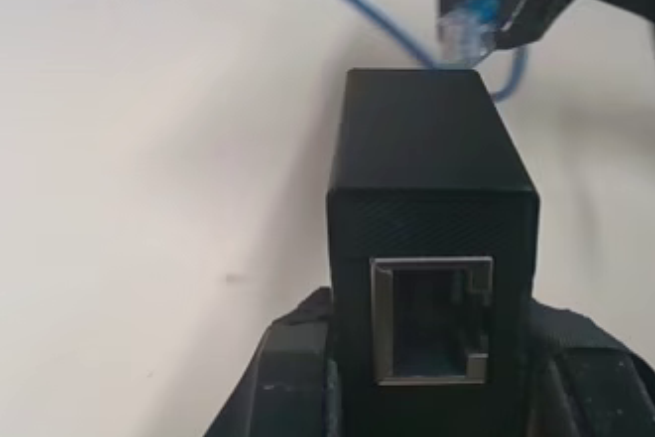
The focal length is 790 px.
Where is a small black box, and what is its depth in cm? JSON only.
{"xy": [429, 199], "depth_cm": 7.5}
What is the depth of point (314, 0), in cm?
39.9
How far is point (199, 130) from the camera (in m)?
0.275
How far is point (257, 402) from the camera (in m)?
0.073
